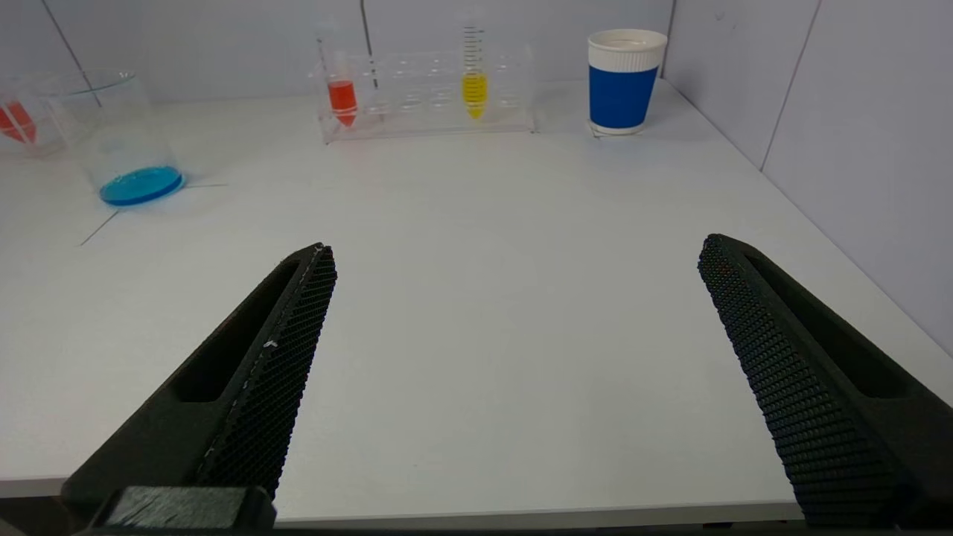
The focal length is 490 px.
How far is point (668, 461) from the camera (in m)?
0.230
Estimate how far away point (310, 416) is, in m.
0.260
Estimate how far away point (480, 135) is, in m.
0.537
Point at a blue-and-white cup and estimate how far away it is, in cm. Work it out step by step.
Location: (627, 50)
Opposite edges: (590, 81), (654, 81)
Span in the image = 654 - 590 = 64 px
True span ~ 6.3 cm
Distance from the camera = focal length * true span / span in the image = 490 * 6.3 / 64 = 48.2 cm
